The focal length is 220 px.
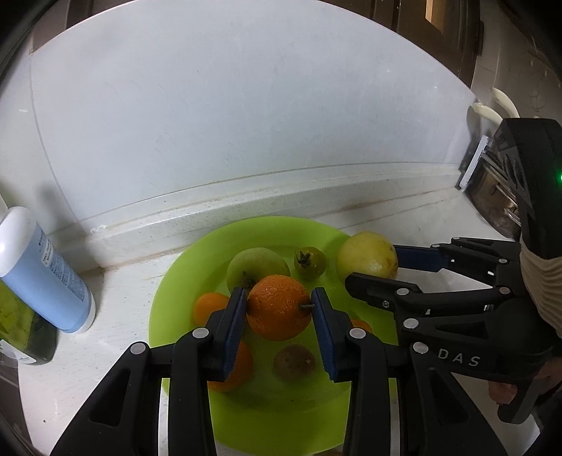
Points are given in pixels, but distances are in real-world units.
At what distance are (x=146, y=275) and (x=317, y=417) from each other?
20.2 centimetres

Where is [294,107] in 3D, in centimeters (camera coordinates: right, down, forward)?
(1.4, -11.9, 17.1)

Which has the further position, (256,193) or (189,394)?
(256,193)

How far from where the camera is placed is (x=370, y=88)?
0.175 m

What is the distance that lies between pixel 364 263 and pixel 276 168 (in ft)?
0.434

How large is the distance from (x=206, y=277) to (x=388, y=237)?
0.224 meters

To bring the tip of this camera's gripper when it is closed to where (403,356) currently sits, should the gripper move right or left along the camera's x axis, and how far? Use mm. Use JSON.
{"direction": "right", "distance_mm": 48}

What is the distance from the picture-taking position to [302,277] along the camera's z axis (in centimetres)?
19.6

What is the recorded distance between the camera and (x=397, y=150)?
0.261 metres

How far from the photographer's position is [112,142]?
124 millimetres

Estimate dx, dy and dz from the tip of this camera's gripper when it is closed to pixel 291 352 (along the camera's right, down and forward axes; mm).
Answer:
(9, 42, 1)

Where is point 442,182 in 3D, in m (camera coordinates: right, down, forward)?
(0.357, -0.122, 0.358)

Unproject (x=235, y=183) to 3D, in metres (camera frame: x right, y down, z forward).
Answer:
(-0.043, -0.055, 0.207)

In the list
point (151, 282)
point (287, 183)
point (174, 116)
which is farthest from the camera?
point (287, 183)

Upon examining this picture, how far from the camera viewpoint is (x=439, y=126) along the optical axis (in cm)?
25.2

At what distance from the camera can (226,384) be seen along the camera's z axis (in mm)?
110

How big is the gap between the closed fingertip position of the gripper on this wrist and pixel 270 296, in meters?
0.019

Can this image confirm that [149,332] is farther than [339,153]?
No

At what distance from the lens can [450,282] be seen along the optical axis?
0.690ft

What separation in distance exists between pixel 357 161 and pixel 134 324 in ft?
1.014

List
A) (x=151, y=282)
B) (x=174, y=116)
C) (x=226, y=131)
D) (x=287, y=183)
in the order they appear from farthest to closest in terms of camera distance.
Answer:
(x=287, y=183), (x=151, y=282), (x=226, y=131), (x=174, y=116)

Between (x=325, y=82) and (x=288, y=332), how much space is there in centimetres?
20.8

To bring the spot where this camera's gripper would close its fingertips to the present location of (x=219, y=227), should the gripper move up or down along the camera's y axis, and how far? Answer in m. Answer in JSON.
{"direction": "up", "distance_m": 0.046}

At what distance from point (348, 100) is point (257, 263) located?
18.5cm

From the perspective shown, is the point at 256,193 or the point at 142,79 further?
the point at 256,193

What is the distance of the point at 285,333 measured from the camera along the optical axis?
0.111 metres

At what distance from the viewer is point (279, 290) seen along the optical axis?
113mm
